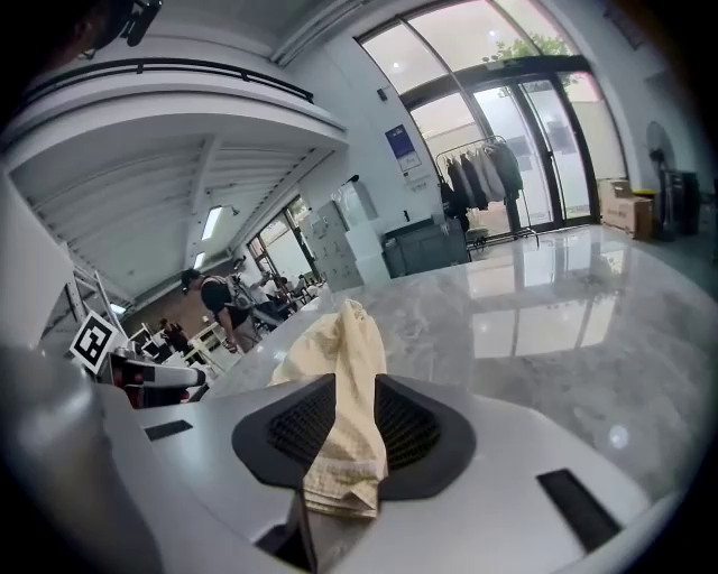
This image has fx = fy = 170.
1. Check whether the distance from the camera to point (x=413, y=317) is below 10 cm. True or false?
false
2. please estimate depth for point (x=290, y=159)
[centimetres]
Depth: 238.2 cm.
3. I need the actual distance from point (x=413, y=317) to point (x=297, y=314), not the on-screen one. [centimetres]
My estimate is 49.5 cm.
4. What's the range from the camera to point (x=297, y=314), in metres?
Approximately 0.681 m.
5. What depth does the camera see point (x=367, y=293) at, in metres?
Somewhere near 0.576 m.
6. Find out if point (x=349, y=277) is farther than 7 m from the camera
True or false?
false
